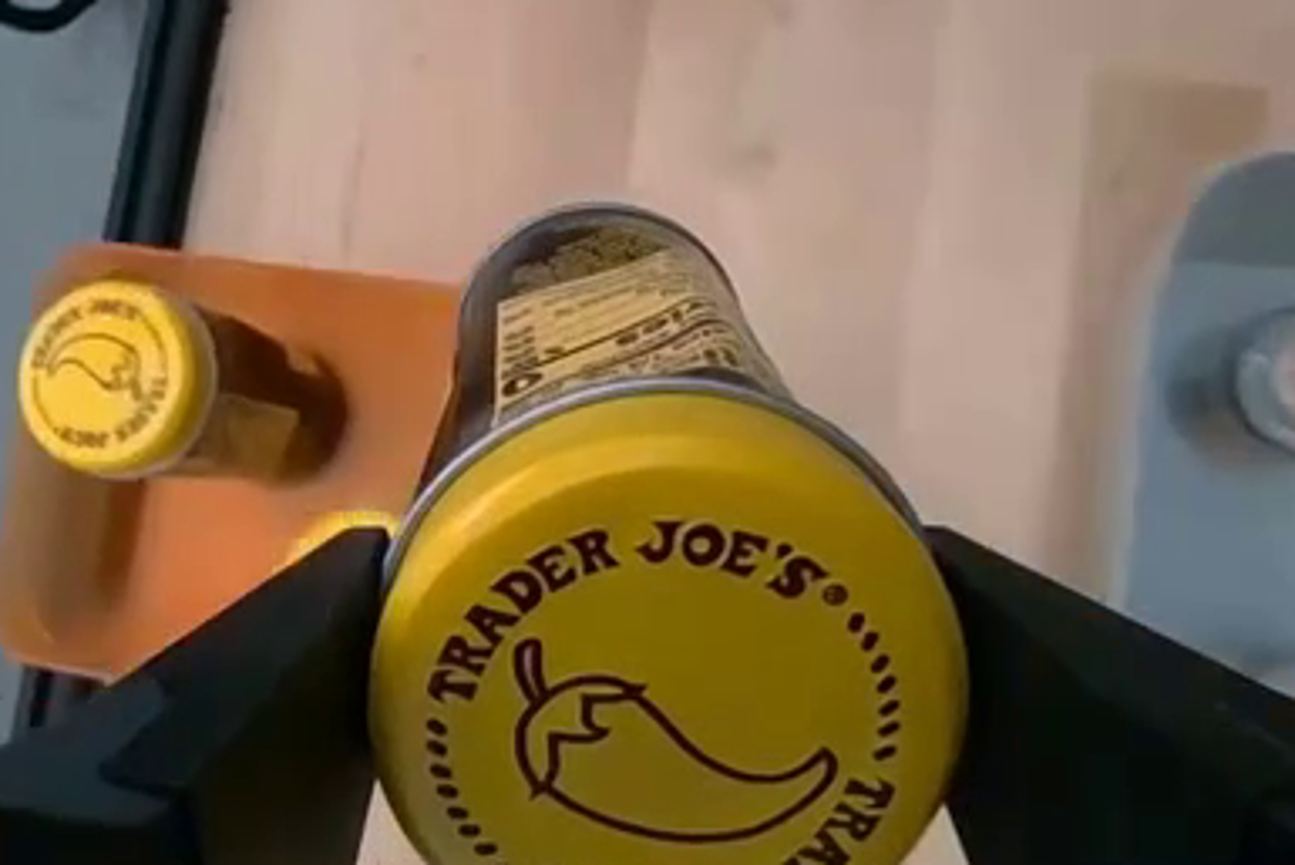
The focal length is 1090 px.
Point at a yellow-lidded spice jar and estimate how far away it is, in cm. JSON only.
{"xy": [163, 392], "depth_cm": 26.5}
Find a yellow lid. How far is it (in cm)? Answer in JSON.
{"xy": [671, 664], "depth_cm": 8.3}
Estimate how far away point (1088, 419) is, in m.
0.32
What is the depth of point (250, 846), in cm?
6.5
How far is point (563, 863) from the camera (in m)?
0.09
